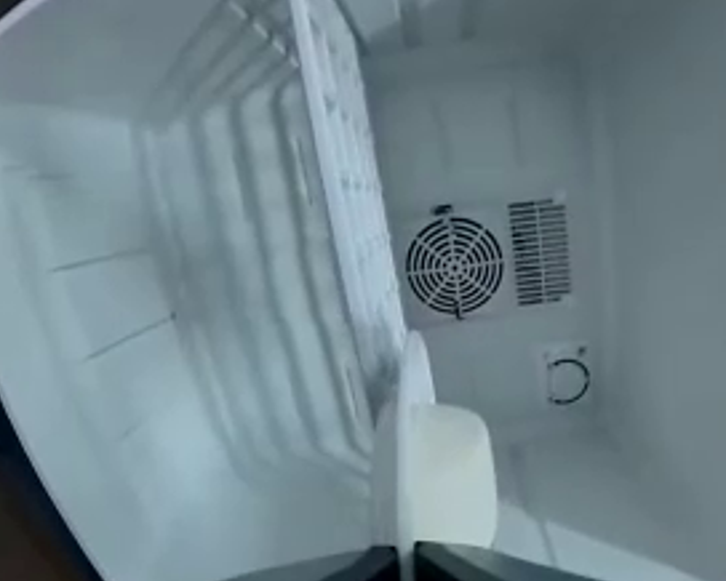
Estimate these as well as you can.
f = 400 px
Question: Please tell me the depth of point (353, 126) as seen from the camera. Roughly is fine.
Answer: 8 inches.

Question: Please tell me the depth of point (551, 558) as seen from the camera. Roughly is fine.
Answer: 8 inches.

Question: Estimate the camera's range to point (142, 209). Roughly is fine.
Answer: 13 inches.

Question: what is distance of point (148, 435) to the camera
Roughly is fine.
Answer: 11 inches.

